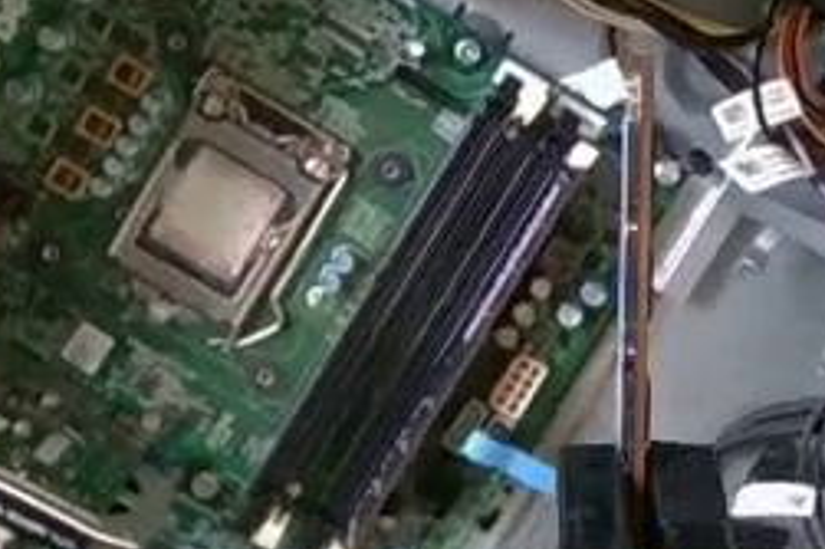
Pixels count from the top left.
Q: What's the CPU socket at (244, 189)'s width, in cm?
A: The CPU socket at (244, 189): about 4.9 centimetres.
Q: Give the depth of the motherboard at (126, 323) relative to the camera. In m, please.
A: It's 0.398 metres away.
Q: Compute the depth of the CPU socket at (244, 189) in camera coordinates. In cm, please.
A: Close to 39.2 centimetres.
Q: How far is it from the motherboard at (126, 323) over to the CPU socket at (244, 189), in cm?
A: Somewhere around 5.7 centimetres.
